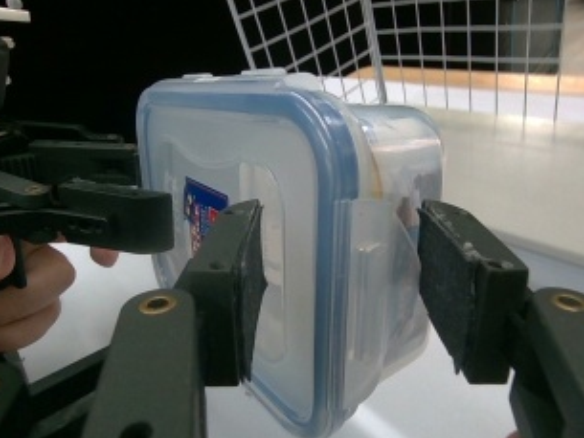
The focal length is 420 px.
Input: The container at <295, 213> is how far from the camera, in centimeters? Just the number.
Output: 9.7
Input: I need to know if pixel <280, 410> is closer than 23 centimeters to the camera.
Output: Yes
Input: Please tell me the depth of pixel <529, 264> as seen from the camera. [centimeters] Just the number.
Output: 23.7
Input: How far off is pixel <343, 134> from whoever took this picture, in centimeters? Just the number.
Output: 8.7
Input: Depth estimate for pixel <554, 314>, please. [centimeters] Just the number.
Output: 6.4
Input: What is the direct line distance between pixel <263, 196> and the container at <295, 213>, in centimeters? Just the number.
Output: 1.8
